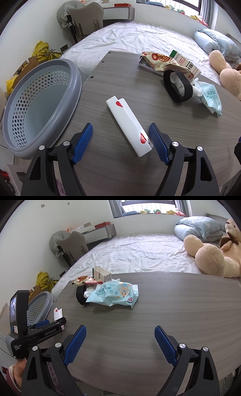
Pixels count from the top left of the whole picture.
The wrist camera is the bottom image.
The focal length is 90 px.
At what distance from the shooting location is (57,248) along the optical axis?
106.7 cm

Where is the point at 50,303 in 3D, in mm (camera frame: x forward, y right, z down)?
(279, -269, 10)

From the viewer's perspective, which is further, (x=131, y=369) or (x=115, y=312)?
(x=115, y=312)

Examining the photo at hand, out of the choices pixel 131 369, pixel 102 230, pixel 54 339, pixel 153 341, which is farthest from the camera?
pixel 102 230

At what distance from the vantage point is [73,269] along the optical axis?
2.385 ft

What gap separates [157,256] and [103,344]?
623 millimetres

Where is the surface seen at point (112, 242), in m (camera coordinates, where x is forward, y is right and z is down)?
(1.073, -0.108, -0.782)

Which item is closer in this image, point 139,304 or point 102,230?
point 139,304

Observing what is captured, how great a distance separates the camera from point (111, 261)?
614mm

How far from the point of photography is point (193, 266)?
0.40m

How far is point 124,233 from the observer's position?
1.37 meters

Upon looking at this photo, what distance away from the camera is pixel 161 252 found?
59.1cm

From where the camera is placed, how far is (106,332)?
0.567 ft

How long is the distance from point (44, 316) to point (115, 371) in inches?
11.35

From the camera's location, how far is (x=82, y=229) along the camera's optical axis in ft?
3.45

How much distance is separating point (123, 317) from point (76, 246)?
1358 mm

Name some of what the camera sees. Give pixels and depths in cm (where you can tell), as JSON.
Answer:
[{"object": "blue pillow", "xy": [200, 227]}, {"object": "plush bear", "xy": [210, 257]}, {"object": "bed", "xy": [135, 251], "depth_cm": 67.4}, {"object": "pack", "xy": [114, 295], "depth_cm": 19.0}]

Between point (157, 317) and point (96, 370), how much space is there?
0.15m
